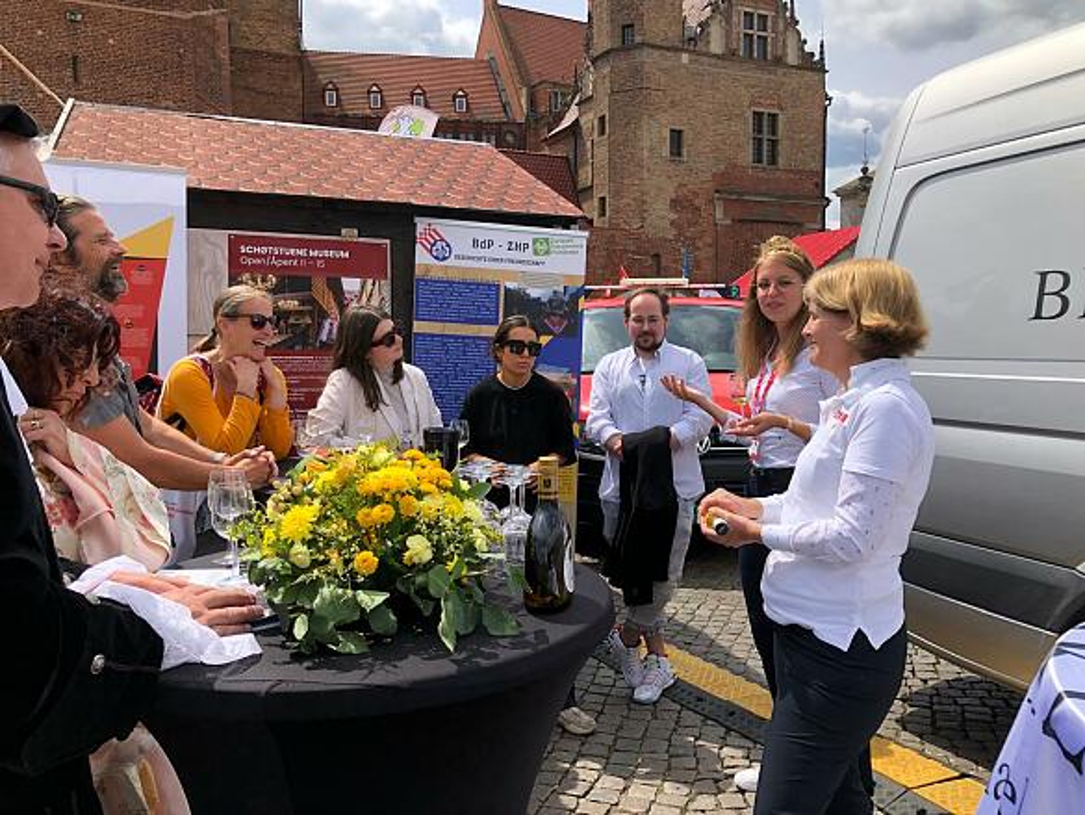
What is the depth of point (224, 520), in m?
2.28
